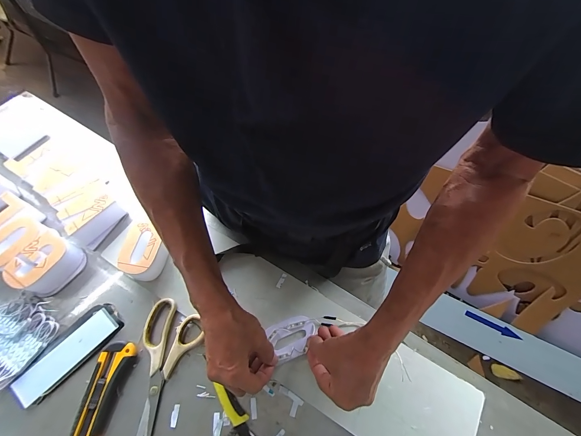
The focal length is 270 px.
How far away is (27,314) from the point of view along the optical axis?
0.396 m

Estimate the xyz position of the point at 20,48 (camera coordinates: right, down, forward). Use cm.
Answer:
(-175.2, -109.4, 181.5)

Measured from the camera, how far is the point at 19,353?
373 millimetres

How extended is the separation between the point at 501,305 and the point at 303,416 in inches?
44.18

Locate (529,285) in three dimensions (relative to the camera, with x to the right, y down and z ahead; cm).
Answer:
(90.2, 25.8, 101.8)

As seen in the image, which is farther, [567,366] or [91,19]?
[567,366]

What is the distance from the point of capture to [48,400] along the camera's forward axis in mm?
362

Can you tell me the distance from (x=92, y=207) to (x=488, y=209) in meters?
0.549

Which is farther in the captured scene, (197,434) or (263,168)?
(197,434)

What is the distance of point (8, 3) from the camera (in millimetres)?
1356

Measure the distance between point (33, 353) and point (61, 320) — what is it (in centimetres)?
4.8

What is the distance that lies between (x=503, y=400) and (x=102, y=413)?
0.541m

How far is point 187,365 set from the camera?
385 millimetres

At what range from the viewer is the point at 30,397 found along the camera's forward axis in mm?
354

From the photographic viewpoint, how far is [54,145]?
20.69 inches

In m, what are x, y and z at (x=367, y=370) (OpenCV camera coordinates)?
(0.085, 0.169, 0.297)

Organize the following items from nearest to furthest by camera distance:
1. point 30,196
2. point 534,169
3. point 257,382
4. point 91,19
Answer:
1. point 91,19
2. point 534,169
3. point 257,382
4. point 30,196

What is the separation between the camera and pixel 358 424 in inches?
14.27

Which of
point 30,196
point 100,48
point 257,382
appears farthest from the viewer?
point 30,196

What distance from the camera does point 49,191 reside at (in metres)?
0.454

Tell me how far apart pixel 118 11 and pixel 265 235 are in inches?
10.66

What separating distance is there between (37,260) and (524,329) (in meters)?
1.509

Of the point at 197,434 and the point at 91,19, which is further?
the point at 197,434
